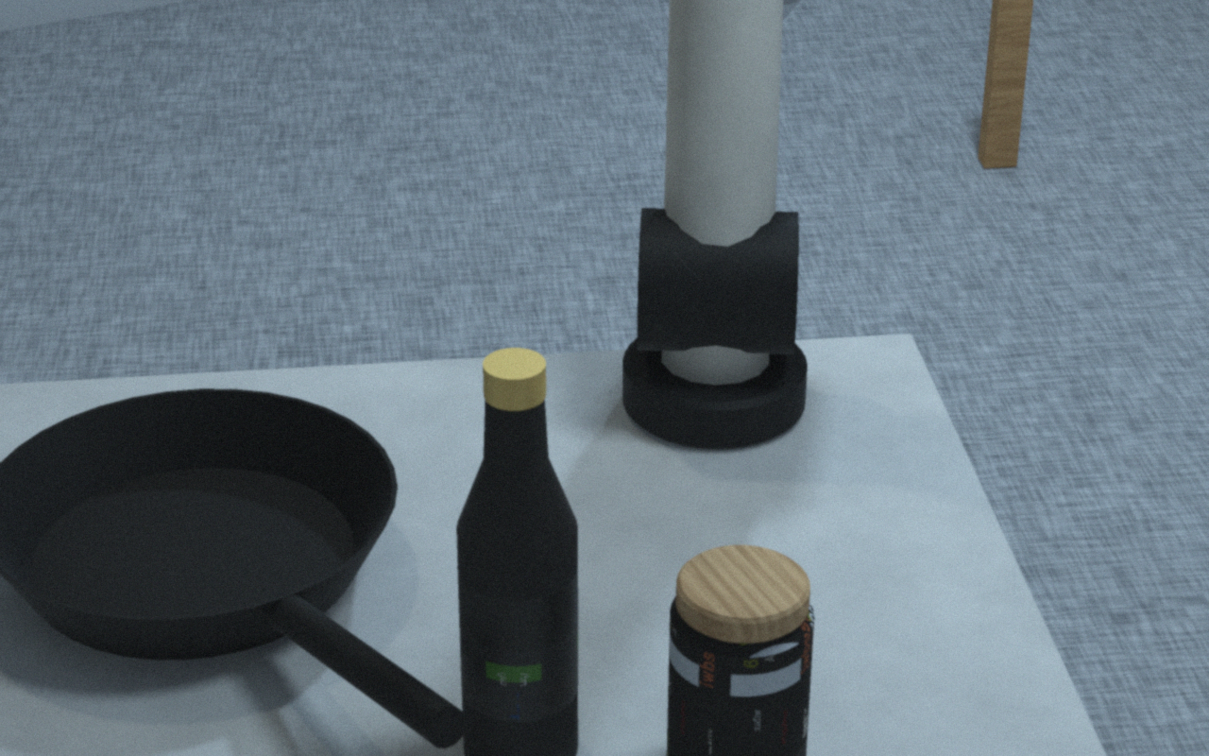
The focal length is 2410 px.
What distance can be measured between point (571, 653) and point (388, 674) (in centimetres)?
9.2

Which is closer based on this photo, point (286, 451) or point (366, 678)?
point (366, 678)

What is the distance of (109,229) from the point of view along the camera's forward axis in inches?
137.20

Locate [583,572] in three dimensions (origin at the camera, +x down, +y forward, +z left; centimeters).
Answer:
(11.2, 139.4, 1.2)

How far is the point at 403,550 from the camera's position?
55.59 inches

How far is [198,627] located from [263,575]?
9.9cm

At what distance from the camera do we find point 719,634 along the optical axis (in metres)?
1.157

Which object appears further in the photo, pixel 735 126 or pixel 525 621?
pixel 735 126

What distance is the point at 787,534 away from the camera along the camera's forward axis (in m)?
1.428

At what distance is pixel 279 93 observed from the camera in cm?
390.5

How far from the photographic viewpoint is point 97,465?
1.458 metres

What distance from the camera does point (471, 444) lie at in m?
1.513

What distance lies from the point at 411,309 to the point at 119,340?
392 millimetres

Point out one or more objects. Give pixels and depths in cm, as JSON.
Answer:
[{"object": "pan", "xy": [208, 534], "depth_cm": 141.8}, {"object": "jar", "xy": [740, 655], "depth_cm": 115.7}]

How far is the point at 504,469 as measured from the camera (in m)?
1.153

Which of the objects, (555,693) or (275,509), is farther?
(275,509)

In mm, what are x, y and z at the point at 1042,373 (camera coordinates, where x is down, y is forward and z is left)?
(-6, 3140, -570)

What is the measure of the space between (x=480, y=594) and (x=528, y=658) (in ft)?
0.138
